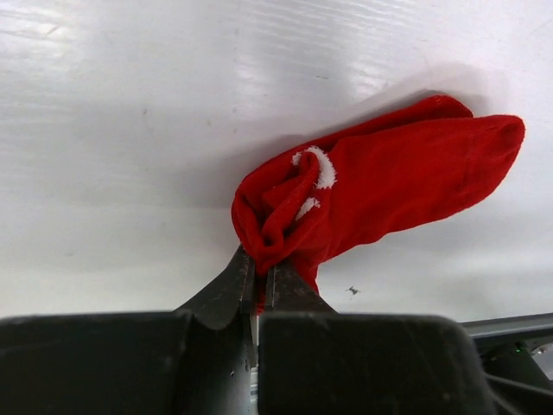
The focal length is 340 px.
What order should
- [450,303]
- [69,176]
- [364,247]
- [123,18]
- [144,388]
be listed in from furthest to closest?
[450,303] > [364,247] > [69,176] > [123,18] > [144,388]

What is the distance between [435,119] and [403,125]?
0.042ft

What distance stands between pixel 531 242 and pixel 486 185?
0.142 metres

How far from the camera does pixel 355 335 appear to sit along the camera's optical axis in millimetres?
32

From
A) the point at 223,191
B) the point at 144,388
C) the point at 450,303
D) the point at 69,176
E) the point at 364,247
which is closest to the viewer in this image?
the point at 144,388

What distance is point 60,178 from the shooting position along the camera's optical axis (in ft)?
0.414

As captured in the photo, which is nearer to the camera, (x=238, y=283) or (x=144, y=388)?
(x=144, y=388)

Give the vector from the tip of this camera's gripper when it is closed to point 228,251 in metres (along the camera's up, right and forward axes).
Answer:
(-0.004, -0.021, 0.029)

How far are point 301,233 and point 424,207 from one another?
8.0cm

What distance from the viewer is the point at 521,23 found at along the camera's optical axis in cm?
12.7

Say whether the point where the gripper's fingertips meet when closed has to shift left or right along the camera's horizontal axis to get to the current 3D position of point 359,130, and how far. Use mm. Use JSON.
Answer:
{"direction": "right", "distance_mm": 39}

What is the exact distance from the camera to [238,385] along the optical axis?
0.236ft

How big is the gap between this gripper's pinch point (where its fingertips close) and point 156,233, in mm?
52

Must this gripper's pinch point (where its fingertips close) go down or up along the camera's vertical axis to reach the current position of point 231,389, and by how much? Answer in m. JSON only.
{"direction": "down", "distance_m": 0.019}

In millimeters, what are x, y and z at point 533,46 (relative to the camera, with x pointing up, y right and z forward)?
(67, 103, 136)

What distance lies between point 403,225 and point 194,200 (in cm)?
10.5

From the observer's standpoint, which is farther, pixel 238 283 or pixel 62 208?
pixel 62 208

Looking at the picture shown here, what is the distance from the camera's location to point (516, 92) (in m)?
0.150

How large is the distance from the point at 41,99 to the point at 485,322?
41.9cm

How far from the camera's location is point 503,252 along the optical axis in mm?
255

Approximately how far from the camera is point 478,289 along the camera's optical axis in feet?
0.960

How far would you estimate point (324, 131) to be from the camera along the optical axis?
0.140m

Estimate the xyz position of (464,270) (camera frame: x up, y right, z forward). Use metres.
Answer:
(-0.045, 0.144, 0.261)

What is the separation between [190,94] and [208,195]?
4.7 centimetres

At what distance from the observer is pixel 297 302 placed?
82 mm

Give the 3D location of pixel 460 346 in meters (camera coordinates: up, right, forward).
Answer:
(-0.013, 0.017, 0.032)
